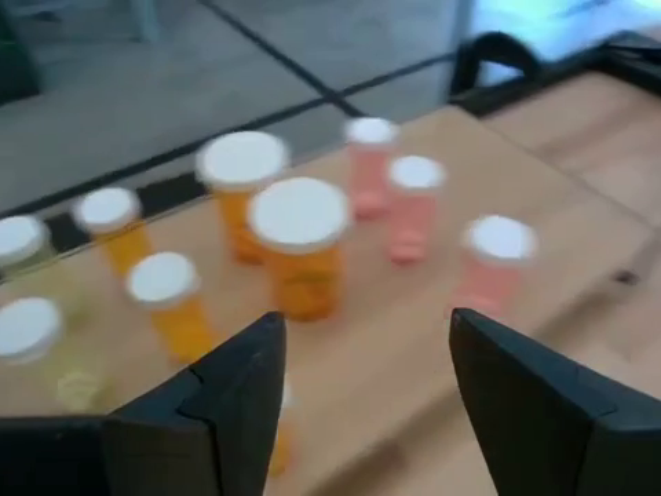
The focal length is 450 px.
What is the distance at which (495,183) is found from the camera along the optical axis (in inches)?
12.67

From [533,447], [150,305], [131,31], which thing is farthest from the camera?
[131,31]

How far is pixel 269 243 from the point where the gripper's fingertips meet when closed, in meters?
0.100

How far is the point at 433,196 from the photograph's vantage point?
238mm

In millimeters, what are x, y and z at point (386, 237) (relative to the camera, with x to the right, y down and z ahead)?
(36, -7, 287)

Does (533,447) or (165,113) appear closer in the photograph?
(533,447)

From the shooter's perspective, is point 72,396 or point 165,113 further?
point 165,113

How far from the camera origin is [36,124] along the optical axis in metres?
2.080

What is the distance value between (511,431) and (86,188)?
6.506ft

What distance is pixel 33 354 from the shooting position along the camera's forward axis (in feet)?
0.545

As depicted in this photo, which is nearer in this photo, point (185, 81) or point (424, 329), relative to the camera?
point (424, 329)

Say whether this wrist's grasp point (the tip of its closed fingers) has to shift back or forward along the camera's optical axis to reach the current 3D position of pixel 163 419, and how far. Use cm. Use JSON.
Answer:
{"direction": "back", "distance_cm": 5.2}

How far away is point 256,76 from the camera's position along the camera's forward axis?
231.2cm

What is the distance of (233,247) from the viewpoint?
27.1cm

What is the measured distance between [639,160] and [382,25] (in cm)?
255.5

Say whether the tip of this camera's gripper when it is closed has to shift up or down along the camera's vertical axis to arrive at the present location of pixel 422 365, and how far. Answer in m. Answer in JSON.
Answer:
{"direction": "down", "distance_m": 0.040}

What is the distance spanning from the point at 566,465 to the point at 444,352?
17.2cm

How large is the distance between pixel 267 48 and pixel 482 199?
8.193 ft

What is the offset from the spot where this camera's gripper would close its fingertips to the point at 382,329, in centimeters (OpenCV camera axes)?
(1.9, 2.4, 13.1)

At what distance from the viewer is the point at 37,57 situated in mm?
2489

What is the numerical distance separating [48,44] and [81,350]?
10.027 ft

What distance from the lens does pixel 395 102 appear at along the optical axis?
6.851 ft

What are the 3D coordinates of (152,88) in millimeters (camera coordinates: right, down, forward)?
(-908, -809, 2259)

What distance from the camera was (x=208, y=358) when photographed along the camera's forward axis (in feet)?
0.255

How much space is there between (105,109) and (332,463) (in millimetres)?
2358

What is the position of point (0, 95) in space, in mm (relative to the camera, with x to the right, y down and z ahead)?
(-1687, -778, 2249)

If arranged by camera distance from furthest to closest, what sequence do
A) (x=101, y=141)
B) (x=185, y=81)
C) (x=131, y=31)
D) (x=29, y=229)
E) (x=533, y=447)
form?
(x=131, y=31) → (x=185, y=81) → (x=101, y=141) → (x=29, y=229) → (x=533, y=447)
